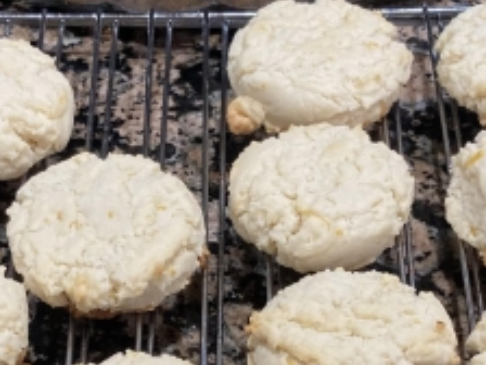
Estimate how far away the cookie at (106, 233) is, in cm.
38.2
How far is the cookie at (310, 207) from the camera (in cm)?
39.2
